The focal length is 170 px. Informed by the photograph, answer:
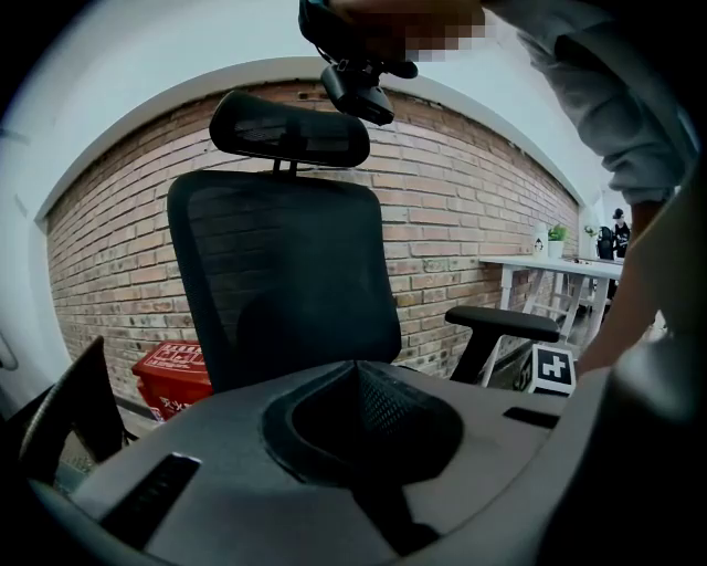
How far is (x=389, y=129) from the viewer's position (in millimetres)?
540

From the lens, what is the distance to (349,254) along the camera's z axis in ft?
1.462

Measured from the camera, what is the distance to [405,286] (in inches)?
25.18

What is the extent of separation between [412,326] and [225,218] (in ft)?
2.372

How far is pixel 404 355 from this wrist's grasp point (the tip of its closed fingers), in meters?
0.672

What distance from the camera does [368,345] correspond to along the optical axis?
1.418 feet

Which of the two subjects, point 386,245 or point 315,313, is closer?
point 315,313

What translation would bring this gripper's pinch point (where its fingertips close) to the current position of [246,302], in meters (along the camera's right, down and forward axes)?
(-0.224, -0.011, 0.190)

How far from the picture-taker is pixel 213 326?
0.248 meters

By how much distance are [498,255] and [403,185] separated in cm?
67.7

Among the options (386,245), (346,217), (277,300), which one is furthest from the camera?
(386,245)

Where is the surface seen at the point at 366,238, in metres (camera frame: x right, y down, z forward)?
(0.035, -0.127, 0.476)

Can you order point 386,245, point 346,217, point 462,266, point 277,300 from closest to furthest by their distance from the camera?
point 277,300, point 346,217, point 386,245, point 462,266

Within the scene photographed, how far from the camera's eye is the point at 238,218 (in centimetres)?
30.3

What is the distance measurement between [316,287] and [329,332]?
11.1cm

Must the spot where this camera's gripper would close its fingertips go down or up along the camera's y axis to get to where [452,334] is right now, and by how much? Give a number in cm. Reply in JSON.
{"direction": "down", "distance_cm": 20.9}

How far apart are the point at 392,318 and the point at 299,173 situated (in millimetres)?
564

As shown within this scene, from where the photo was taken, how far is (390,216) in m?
0.588

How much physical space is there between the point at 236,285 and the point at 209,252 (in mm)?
88

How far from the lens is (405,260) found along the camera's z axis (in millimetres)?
624

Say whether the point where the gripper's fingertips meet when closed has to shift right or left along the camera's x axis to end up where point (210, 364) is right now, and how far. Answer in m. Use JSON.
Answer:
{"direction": "left", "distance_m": 0.269}

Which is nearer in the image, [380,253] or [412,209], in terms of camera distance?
[380,253]

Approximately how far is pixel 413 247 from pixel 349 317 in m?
0.392

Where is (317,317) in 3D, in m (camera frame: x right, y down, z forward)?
(-0.086, 0.085, 0.380)

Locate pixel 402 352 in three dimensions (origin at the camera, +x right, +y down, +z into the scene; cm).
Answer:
(21.1, 30.9, 68.0)

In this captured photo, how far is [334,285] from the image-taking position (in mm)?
415
